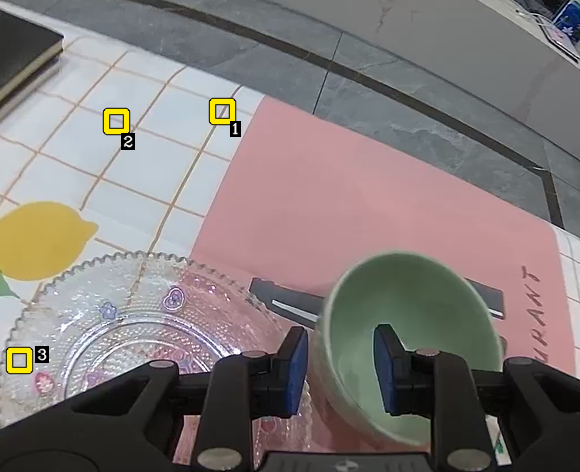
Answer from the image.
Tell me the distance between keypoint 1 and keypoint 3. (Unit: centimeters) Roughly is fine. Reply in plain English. About 21 centimetres.
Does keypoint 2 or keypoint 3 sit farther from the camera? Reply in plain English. Keypoint 2.
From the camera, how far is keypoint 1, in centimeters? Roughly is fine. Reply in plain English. The depth is 30 centimetres.
